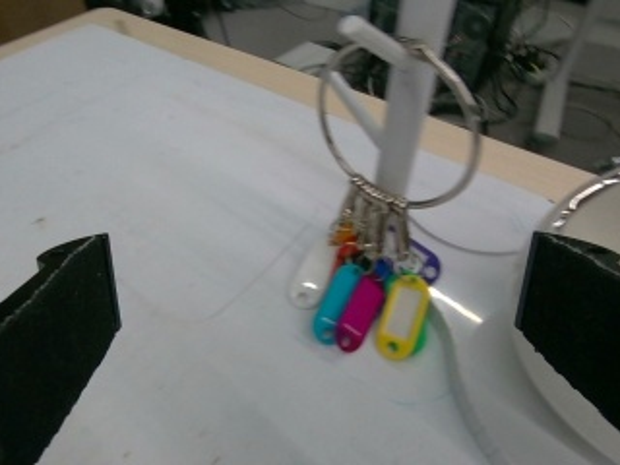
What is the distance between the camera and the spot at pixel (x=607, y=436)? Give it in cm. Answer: 17.6
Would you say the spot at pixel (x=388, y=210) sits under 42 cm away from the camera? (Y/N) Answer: Y
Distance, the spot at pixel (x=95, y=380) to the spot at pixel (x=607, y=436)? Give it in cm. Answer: 23.8
